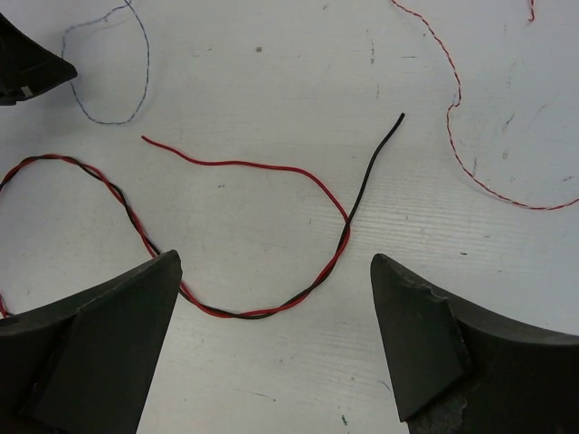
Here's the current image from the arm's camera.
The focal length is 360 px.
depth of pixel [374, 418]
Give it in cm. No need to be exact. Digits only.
28
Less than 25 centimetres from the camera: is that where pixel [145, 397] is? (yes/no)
Yes.
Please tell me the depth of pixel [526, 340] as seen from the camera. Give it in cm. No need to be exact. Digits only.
6
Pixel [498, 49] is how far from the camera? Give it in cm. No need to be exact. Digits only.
28
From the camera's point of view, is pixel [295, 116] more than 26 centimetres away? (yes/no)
Yes.
